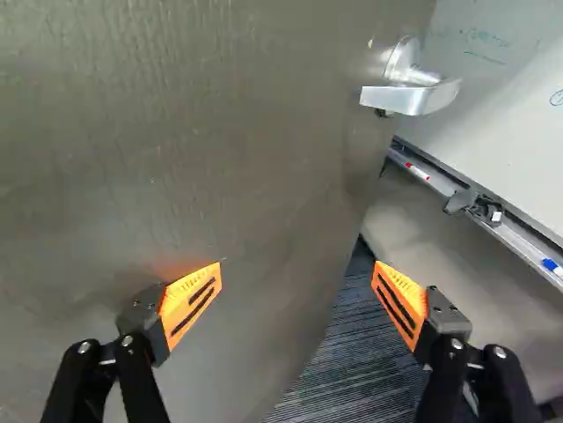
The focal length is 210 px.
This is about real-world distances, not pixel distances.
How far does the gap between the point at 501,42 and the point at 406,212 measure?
759mm

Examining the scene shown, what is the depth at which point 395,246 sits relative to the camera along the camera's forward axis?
48.50 inches

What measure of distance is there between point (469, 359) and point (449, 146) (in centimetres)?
86.3

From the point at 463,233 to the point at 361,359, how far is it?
0.693 m

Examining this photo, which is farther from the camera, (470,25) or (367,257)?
(367,257)

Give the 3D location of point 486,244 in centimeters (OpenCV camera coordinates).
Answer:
(73.7, 9.0, 77.0)

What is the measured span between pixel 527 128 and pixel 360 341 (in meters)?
0.971

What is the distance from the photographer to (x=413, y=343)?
12.4cm

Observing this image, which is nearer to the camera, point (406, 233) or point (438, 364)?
point (438, 364)

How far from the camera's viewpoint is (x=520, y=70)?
1.674 ft

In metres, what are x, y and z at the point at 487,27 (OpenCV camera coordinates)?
(0.572, -0.554, 0.566)

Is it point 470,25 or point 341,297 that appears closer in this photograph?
point 470,25

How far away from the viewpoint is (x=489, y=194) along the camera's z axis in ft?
2.045

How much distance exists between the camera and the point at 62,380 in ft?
0.267

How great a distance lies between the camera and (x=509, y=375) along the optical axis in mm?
86

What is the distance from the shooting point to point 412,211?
1.114 meters

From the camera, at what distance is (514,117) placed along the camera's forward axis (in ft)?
1.776

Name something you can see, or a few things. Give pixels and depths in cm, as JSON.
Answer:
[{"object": "whiteboard tray", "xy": [515, 241], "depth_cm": 54.7}]
